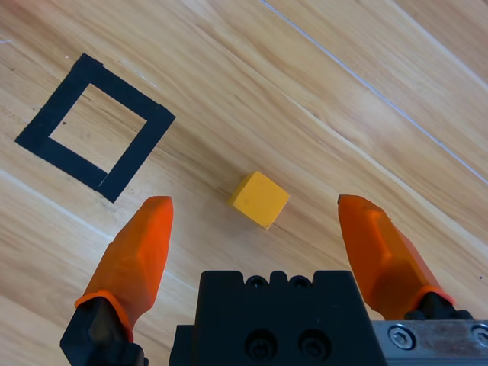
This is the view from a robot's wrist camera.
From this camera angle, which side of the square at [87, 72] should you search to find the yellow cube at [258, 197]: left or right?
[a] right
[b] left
a
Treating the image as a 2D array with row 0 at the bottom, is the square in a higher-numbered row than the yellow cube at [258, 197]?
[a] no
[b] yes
b
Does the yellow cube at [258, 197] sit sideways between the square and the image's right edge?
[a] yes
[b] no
a
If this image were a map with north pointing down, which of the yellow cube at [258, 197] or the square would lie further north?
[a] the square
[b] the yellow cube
b
